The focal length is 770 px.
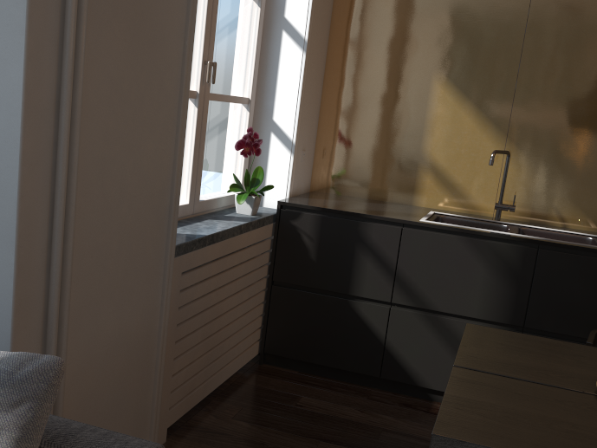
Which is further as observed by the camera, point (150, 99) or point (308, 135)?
point (308, 135)

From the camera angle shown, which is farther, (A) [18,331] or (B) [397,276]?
(B) [397,276]

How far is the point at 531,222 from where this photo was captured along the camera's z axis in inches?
169

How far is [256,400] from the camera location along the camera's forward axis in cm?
356

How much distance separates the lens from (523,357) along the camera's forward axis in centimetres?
242

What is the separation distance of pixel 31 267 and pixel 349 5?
9.77ft

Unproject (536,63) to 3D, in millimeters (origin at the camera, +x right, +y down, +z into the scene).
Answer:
(1258, -846, 4200)

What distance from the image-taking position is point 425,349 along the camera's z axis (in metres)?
3.81

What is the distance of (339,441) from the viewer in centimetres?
323

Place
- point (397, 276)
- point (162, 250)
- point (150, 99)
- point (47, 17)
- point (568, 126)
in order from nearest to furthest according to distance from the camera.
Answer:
1. point (47, 17)
2. point (150, 99)
3. point (162, 250)
4. point (397, 276)
5. point (568, 126)

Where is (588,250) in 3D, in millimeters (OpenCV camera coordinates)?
(1309, 124, 3556)

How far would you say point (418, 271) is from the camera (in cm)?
378

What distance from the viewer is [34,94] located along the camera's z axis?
73.8 inches

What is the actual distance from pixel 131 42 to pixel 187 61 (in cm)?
38

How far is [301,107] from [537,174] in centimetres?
133

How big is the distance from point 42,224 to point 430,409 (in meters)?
2.37

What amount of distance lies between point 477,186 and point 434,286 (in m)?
0.84

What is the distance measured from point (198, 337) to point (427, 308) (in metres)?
1.21

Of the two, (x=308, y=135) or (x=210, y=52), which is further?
(x=308, y=135)

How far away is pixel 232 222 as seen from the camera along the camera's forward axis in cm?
354

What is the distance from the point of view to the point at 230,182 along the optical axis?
22706mm

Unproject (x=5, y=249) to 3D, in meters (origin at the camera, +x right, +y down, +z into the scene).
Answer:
(-0.74, 0.07, 1.90)

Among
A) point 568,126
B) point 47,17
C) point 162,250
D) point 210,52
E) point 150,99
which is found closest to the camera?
point 47,17
